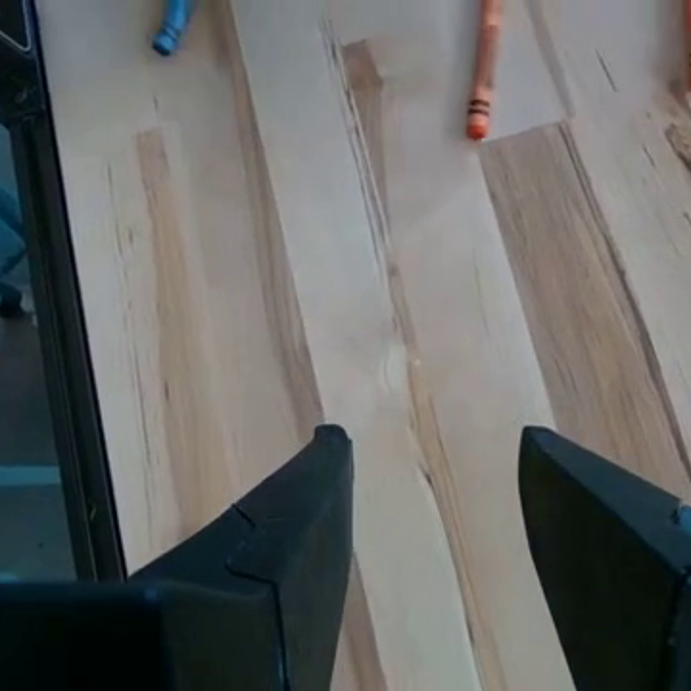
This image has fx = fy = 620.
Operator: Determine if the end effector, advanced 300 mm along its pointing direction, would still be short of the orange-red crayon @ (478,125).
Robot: nope
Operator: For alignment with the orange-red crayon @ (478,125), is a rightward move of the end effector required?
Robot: yep
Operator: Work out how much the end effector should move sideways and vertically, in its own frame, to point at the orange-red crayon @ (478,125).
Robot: right by 28 mm, then up by 50 mm
